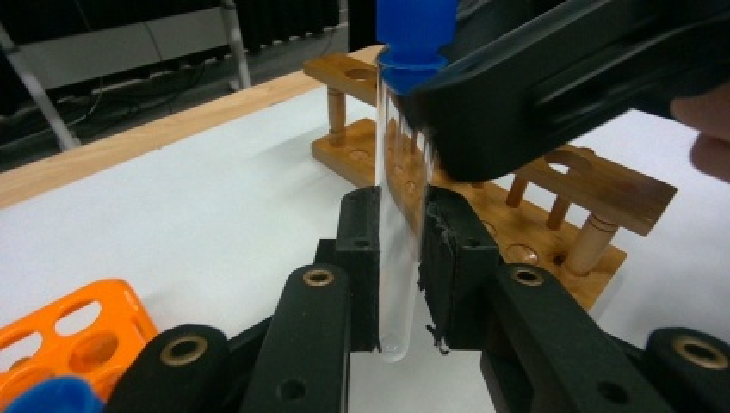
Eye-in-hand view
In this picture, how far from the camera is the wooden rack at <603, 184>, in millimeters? 173 mm.
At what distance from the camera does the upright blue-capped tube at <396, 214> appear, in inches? 3.3 in.
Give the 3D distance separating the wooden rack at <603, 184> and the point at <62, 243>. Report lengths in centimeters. 33.5 cm.
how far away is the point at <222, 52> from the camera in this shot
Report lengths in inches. 82.3 in.
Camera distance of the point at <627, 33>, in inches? 2.6 in.
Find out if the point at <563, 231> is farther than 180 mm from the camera Yes.
